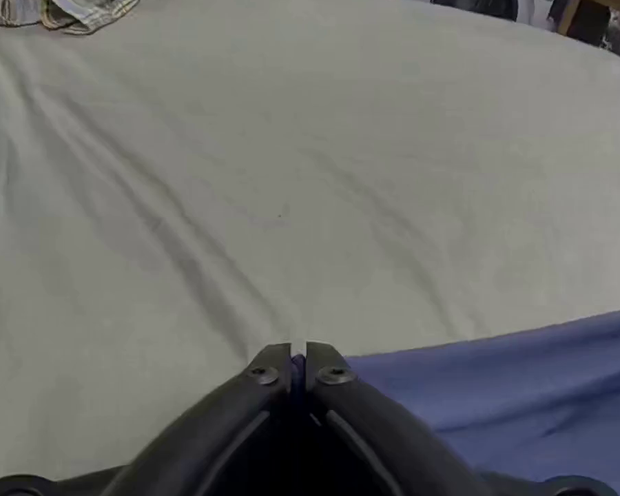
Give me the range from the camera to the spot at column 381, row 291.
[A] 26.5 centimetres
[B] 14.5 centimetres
[A]
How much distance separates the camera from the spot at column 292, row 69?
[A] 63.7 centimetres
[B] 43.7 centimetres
[B]
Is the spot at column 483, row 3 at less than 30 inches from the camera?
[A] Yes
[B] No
[B]
